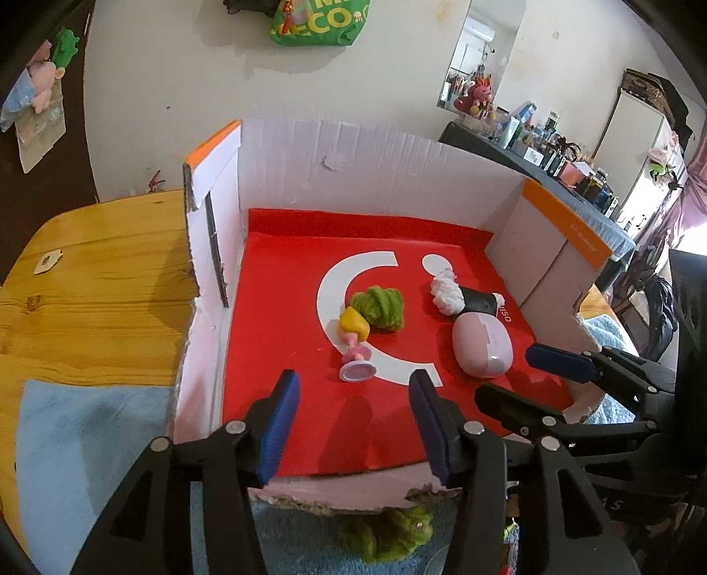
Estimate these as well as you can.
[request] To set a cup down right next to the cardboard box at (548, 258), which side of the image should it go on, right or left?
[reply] right
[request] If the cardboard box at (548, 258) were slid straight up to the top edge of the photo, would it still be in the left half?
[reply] no
